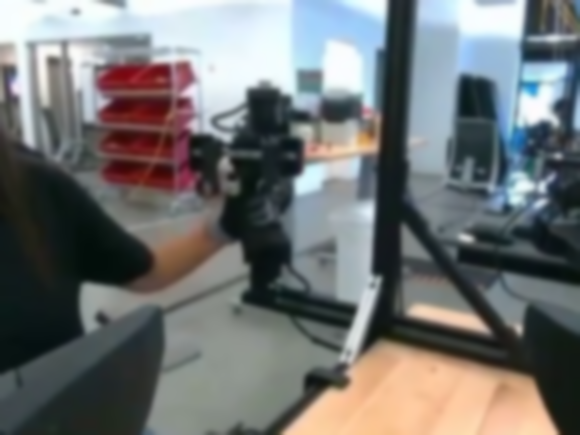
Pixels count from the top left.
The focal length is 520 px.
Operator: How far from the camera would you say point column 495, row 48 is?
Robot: 5.03 m.
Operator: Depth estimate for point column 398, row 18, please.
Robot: 0.75 m.
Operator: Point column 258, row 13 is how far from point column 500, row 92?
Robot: 2.49 m.
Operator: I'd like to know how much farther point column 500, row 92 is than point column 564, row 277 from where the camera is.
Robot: 3.97 m.
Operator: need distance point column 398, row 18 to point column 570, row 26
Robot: 4.74 m.
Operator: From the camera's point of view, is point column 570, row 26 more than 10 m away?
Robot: No.
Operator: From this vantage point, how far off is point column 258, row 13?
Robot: 5.24 m.
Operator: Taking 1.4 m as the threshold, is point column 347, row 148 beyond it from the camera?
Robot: Yes.
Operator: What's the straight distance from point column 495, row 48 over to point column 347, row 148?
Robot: 3.13 m.
